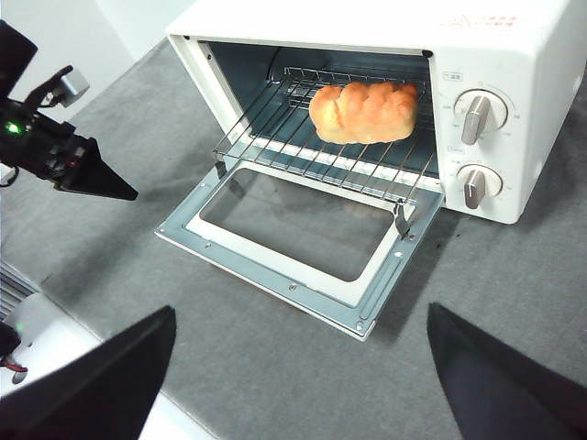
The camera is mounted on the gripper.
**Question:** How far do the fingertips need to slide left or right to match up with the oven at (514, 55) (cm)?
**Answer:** right: 12.8

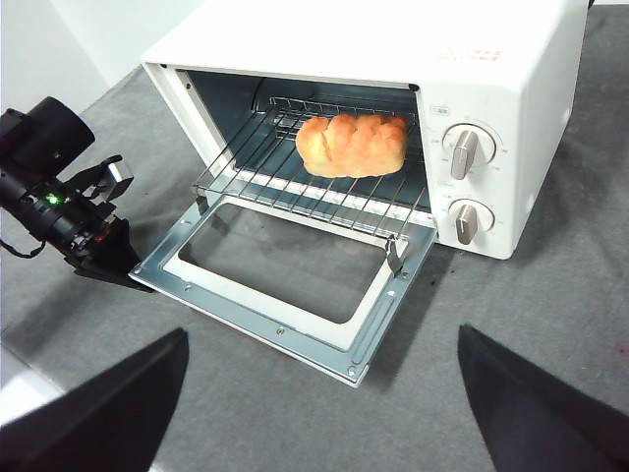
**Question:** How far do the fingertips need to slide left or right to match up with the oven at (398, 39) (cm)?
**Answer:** right: 5.5

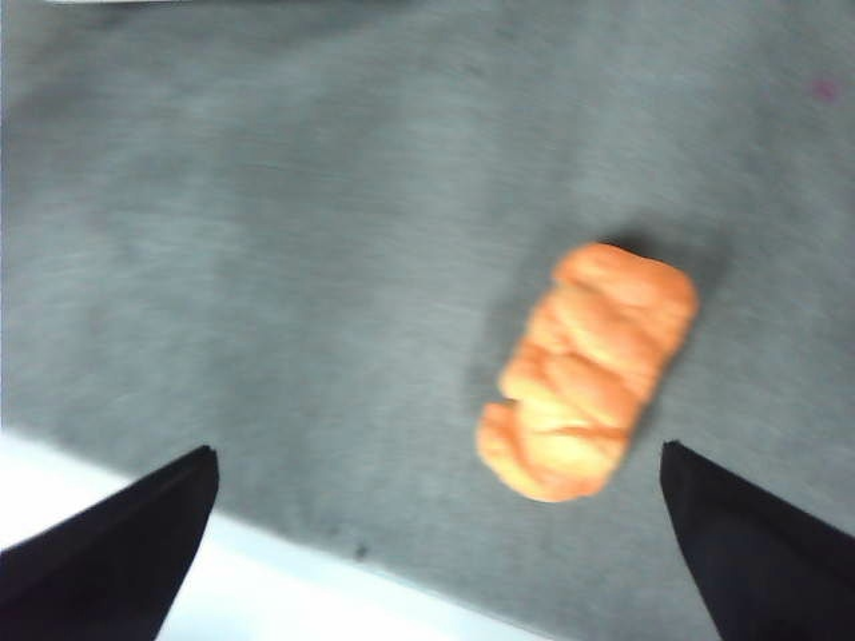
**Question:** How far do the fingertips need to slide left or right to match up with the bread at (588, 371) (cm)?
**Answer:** right: 5.7

